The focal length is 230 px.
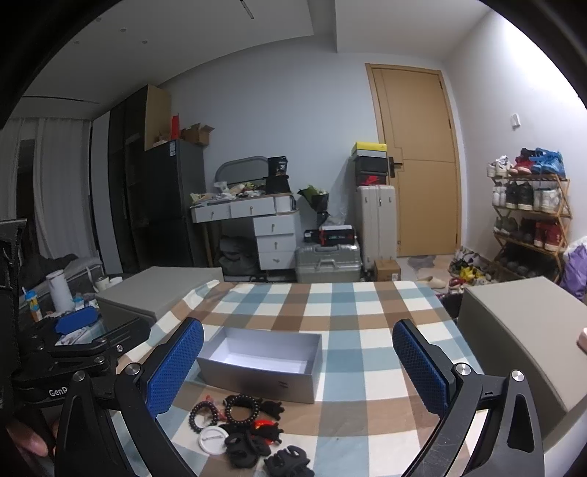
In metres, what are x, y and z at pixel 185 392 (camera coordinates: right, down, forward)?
(-0.191, 0.230, 0.291)

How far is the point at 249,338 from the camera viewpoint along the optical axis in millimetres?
378

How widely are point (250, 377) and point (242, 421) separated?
67mm

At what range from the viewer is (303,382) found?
26.4 cm

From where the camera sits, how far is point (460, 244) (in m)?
2.05

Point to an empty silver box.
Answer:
(262, 367)

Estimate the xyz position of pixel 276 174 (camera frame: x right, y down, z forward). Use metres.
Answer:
(-0.195, -0.665, 1.786)

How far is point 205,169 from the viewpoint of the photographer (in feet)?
7.44

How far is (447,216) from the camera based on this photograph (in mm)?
2038

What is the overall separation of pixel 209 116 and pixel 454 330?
109.85 inches

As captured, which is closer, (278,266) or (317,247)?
(317,247)

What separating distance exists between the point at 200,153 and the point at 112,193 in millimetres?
1291

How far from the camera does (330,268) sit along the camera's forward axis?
159.8 centimetres

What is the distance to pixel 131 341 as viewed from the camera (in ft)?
0.39

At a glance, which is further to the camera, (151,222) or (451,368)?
(151,222)

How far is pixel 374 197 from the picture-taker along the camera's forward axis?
162.9 cm

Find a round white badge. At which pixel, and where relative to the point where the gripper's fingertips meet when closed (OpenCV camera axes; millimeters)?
[212,436], offset (-113, 196, 75)

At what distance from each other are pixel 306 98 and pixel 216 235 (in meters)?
1.74

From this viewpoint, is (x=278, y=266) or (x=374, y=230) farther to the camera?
(x=278, y=266)
